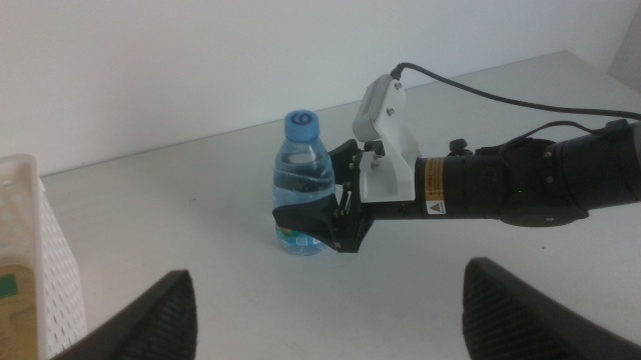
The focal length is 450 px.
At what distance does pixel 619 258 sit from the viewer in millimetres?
490

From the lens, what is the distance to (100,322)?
439 millimetres

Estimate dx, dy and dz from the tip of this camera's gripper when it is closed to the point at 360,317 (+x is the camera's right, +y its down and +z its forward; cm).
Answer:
(3.0, 10.4, 32.3)

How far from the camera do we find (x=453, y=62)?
748mm

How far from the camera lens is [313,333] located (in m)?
0.430

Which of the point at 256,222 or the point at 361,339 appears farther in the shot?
the point at 256,222

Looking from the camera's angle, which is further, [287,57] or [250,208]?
[287,57]

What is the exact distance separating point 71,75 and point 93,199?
5.91 inches

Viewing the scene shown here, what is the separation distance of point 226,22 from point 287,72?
114 mm

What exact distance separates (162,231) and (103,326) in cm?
46.2

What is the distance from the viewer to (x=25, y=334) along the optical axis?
37.7 cm

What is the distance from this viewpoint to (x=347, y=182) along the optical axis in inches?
17.00

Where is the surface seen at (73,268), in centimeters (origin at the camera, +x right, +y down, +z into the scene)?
(-24.8, 8.6, 44.9)

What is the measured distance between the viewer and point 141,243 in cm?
51.1

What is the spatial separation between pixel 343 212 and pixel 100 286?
0.876 ft

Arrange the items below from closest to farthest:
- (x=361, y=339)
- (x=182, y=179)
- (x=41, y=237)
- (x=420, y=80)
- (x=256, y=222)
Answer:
1. (x=41, y=237)
2. (x=361, y=339)
3. (x=256, y=222)
4. (x=182, y=179)
5. (x=420, y=80)

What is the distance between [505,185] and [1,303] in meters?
0.439

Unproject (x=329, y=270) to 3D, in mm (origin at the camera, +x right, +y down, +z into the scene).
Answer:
(4, 95, 482)

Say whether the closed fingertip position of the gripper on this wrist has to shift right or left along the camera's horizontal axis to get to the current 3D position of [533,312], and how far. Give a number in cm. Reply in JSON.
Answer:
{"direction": "right", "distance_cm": 3.6}

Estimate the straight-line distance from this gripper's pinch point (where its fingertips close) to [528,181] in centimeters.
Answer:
27.9

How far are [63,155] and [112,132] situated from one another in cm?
6.8

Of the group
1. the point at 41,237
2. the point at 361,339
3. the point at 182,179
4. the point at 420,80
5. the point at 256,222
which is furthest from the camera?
the point at 420,80

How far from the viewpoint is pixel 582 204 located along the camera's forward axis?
33.3 cm

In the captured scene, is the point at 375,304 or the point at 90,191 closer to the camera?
the point at 375,304

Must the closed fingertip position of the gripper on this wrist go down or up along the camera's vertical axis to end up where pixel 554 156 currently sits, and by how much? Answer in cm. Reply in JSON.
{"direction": "up", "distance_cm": 4.8}

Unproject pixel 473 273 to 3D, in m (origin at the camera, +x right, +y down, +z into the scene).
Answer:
(0.036, 0.022, 0.110)

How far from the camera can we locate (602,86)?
0.734 m
